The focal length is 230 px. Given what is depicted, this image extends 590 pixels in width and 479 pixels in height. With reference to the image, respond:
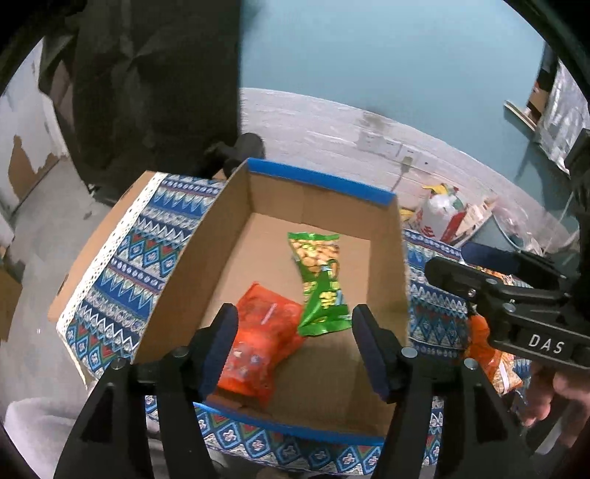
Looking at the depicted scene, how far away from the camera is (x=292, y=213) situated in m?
0.37

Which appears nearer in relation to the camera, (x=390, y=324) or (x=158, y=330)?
(x=158, y=330)

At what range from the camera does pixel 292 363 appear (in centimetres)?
25.4

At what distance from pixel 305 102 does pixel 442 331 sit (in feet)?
2.76

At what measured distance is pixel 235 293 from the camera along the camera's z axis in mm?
304

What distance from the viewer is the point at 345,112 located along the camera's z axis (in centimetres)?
72.2

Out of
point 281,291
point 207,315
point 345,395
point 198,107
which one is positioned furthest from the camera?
point 198,107

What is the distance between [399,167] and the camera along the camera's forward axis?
0.83m

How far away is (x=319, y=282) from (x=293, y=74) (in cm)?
77.5

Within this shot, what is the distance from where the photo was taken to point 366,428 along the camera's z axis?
0.16 m

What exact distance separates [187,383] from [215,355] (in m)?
0.02

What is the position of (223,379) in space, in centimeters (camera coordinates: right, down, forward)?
(-7.4, 14.0, 20.4)

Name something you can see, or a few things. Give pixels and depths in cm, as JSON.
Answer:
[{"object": "patterned cloth", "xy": [148, 250], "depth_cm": 33.2}, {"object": "orange snack bag", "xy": [262, 350], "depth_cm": 22.7}]

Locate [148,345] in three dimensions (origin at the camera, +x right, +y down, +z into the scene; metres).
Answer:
(-0.130, 0.087, 0.158)

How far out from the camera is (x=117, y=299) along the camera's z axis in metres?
0.27

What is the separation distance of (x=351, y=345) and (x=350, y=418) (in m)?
0.10

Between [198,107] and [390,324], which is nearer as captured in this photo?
[390,324]

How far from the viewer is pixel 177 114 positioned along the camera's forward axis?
19.28 inches
